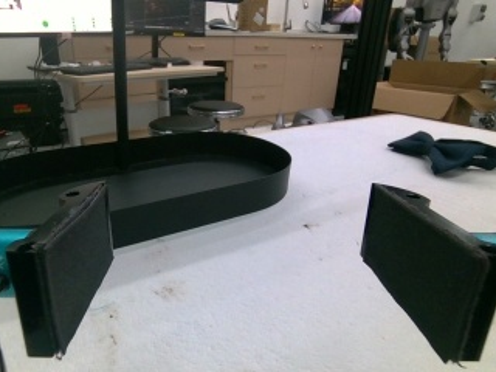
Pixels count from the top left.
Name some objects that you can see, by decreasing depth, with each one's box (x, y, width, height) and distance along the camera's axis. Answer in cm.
- wooden drawer cabinet: [232, 87, 50, 31]; 262.4 cm
- wooden drawer cabinet: [232, 56, 53, 34]; 248.9 cm
- wooden drawer cabinet: [234, 37, 53, 19]; 239.2 cm
- wooden drawer cabinet: [161, 37, 73, 23]; 221.1 cm
- white desk: [56, 65, 169, 81]; 177.7 cm

